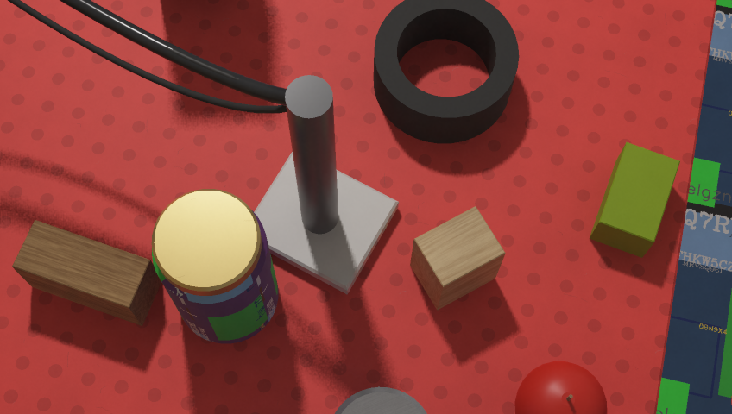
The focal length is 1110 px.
In this image, the depth of the jar at pixel (216, 265) is roughly 70 cm.
Seen from the camera, of the surface at (167, 29) and the block at pixel (456, 257) the further one is the surface at (167, 29).
The distance from the camera to the surface at (239, 225) is 71 cm.
The distance between the lens and the surface at (587, 404) is 75 cm.
The estimated depth of the surface at (268, 304) from the camera is 78 cm.
Seen from the camera, the surface at (136, 40) lies at a depth of 70 cm.
Of the two, the surface at (662, 388) and the surface at (153, 386), the one nearest the camera is the surface at (153, 386).
